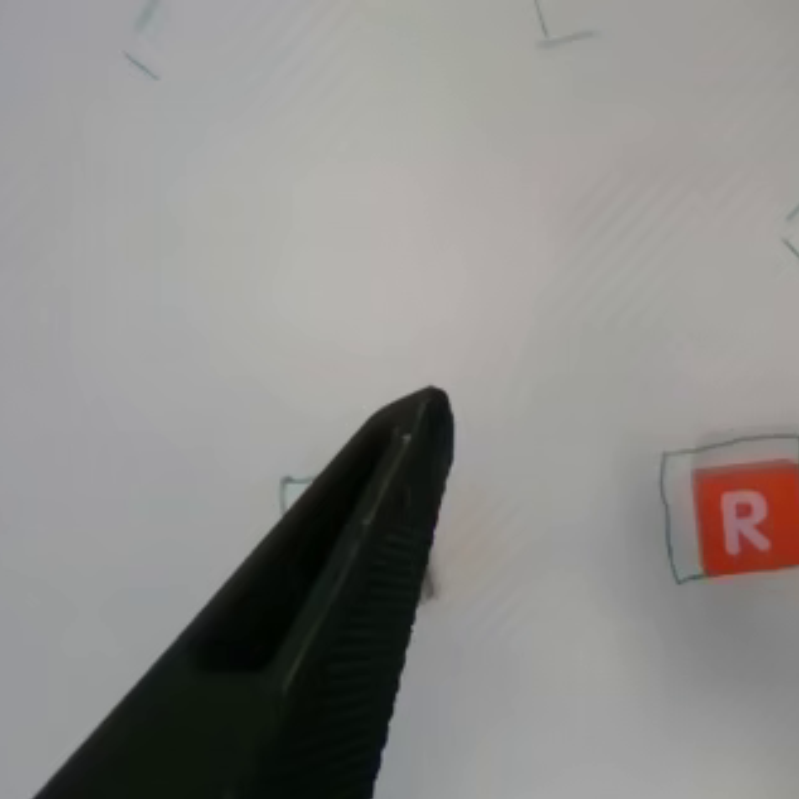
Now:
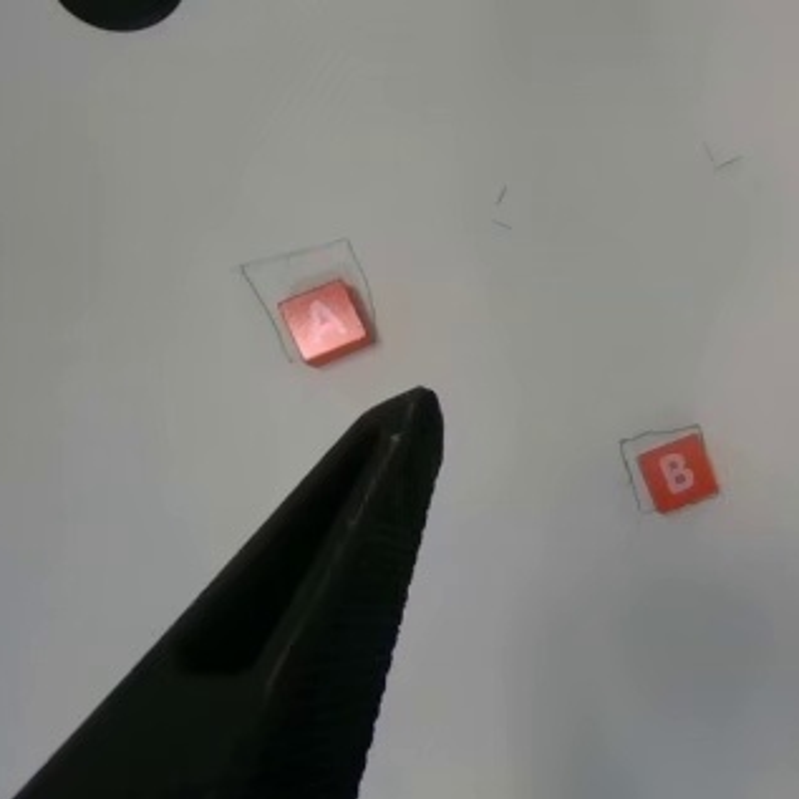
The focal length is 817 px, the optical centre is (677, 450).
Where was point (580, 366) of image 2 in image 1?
[242, 347]
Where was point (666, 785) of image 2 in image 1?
out of view
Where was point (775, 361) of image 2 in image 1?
[579, 406]
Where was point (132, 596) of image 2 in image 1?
out of view
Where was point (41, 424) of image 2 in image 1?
out of view
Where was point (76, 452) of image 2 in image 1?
out of view
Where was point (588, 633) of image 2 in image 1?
hidden
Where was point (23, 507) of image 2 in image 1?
out of view
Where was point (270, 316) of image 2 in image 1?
out of view
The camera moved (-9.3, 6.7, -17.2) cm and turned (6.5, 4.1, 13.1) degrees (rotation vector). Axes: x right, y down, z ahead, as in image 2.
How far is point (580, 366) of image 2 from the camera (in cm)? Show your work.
Match in image 1: (242, 347)
Lens distortion: small
Corrected for the turn = (242, 347) rotated by (-6.5, -4.1, -13.1) degrees = (163, 549)
Parallax in x = 163 - 580 = -417 px
Pixels from centre = 163 - 677 = -514 px
Depth = (focal length * move right - pixels from centre * move ahead) / parallax = (817 * (-9.3) - (-514) * (-17.2)) / (-417) = (-7598.1 - 8840.8) / (-417) = -16438.9 / (-417) = 39.4 cm
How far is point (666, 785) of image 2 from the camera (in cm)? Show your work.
Match in image 1: out of view, so can't triangulate
Depth ≈ 38.9 cm
